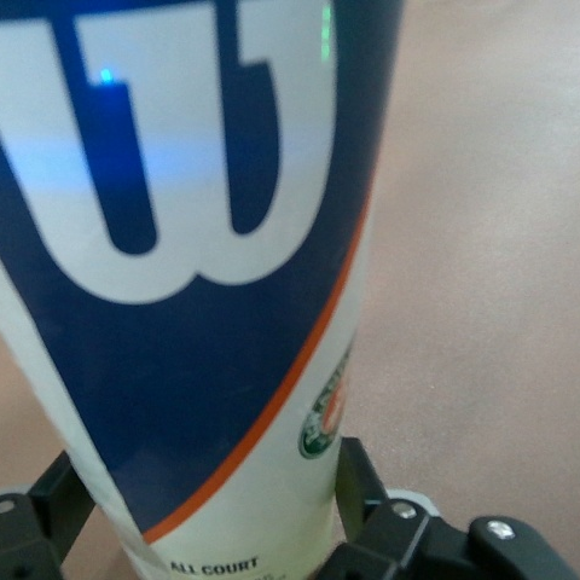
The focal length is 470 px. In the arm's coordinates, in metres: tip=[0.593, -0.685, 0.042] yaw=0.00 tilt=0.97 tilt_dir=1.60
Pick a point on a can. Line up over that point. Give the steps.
Can: at (166, 254)
Spot straight below the gripper: (229, 528)
Offset right in the picture ≈ 0.006 m (as if seen from straight overhead; perspective puts the point's pixel left of the landing spot)
Offset up in the picture ≈ -0.034 m (as if seen from straight overhead; perspective puts the point's pixel above the landing spot)
Picture right, in the arm's axes = (cos(yaw), sin(yaw)) = (cos(0.00), sin(0.00)) = (1.000, 0.000)
Picture up, in the arm's axes = (-sin(yaw), cos(yaw)) = (0.000, 1.000)
Move = offset right × picture right + offset up × picture up = 0.006 × (1.000, 0.000) + (-0.034) × (0.000, 1.000) = (0.006, -0.034) m
Goal = tip + move = (0.593, -0.685) + (0.006, -0.034) = (0.599, -0.719) m
Length of the move = √(0.006² + (-0.034)²) = 0.035 m
Lined up already (within 0.02 m)? 0.035 ≥ 0.02, so no
